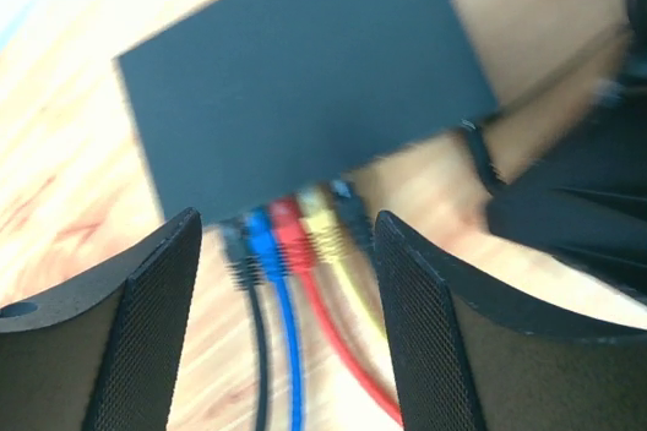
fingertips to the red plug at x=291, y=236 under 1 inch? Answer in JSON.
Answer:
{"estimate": false}
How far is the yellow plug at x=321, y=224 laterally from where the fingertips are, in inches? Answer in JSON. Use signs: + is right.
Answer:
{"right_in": 0.6}
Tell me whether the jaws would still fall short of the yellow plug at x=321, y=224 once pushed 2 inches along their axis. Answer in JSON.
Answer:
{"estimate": false}
